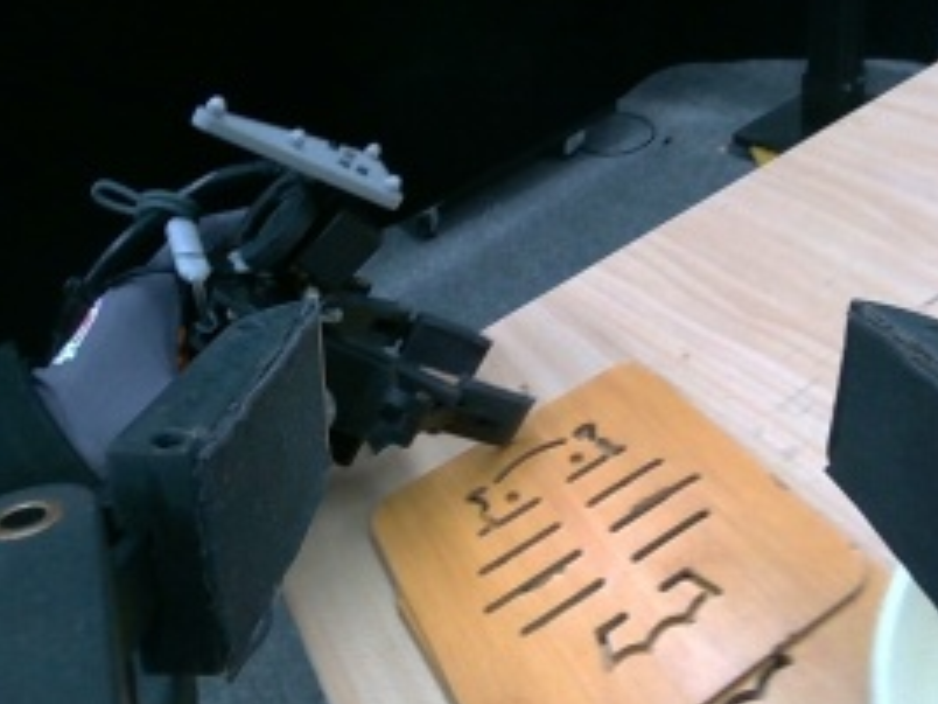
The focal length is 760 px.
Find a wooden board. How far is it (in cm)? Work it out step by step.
Pixel: (621, 572)
Edge pixels: (440, 674), (774, 481)
Size in pixels = √((774 - 440)² + (674 - 481)²) = 386 px
Actual size ≈ 14.1 cm
Depth = focal length · actual size / size in pixels = 760 · 14.1 / 386 = 27.8 cm
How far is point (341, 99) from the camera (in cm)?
136.4
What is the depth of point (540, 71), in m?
1.601
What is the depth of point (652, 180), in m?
1.693
